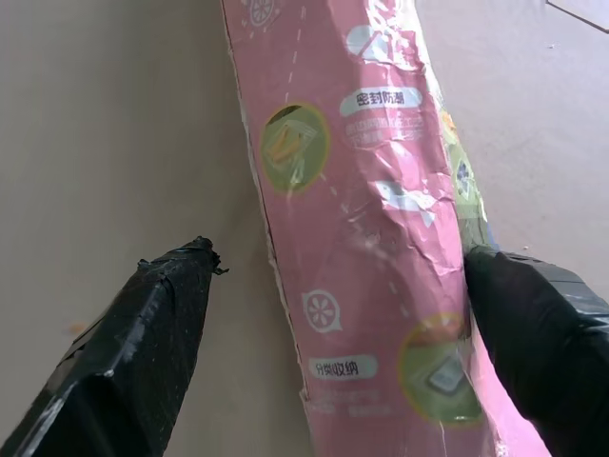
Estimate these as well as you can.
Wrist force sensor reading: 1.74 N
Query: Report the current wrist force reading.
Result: The wrist force sensor reads 1.74 N.
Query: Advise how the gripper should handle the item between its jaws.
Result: Close the jaws gently around its sides, since the thin, creased wrapping could crumple or tear.
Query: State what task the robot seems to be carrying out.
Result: It seems to be grasping a long pink packet, perhaps to pick it up.
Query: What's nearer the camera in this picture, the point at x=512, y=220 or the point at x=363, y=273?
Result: the point at x=363, y=273
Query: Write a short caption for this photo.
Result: Black gripper around a long pink packet
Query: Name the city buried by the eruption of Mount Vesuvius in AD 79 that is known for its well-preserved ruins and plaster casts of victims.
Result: The city was Pompeii.
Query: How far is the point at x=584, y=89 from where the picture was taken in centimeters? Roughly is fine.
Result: 17 cm
